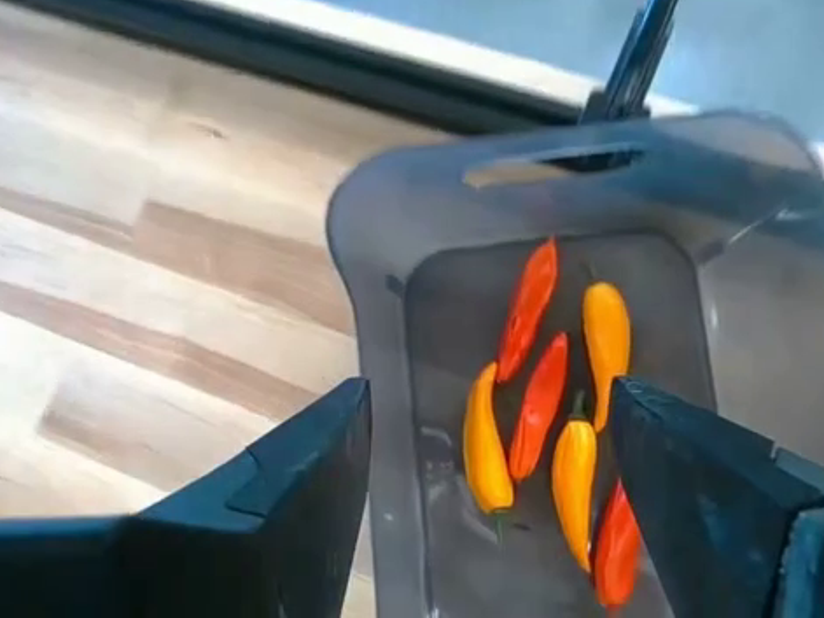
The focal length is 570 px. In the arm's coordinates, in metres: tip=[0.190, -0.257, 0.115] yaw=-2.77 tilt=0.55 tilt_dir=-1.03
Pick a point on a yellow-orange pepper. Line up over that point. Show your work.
Yellow-orange pepper: at (485, 463)
Where the gripper would land: (507, 404)
Gap right in the picture ≈ -0.008 m
Gap up in the picture ≈ -0.021 m
Picture right, in the arm's axes = (cos(yaw), sin(yaw)) = (cos(-2.77), sin(-2.77)) = (-0.932, -0.363)
Picture up, in the arm's axes = (-sin(yaw), cos(yaw)) = (0.363, -0.932)
Move = gap right × picture right + gap up × picture up = -0.008 × (-0.932, -0.363) + (-0.021) × (0.363, -0.932) = (0.000, 0.022) m
Target = tip + move = (0.190, -0.257) + (0.000, 0.022) = (0.190, -0.235) m
Length of the move = √(0.000² + 0.022²) = 0.022 m
Lined up already (within 0.02 m)? 0.022 ≥ 0.02, so no
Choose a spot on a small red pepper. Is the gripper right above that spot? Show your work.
Small red pepper: at (618, 540)
Where the gripper would land: (507, 404)
Gap right in the picture ≈ 0.040 m
Gap up in the picture ≈ -0.049 m
Picture right, in the arm's axes = (cos(yaw), sin(yaw)) = (cos(-2.77), sin(-2.77)) = (-0.932, -0.363)
Picture up, in the arm's axes = (-sin(yaw), cos(yaw)) = (0.363, -0.932)
Move = gap right × picture right + gap up × picture up = 0.040 × (-0.932, -0.363) + (-0.049) × (0.363, -0.932) = (-0.055, 0.031) m
Target = tip + move = (0.190, -0.257) + (-0.055, 0.031) = (0.135, -0.226) m
Length of the move = √((-0.055)² + 0.031²) = 0.063 m
Lined up (within 0.02 m)? 0.063 ≥ 0.02, so no
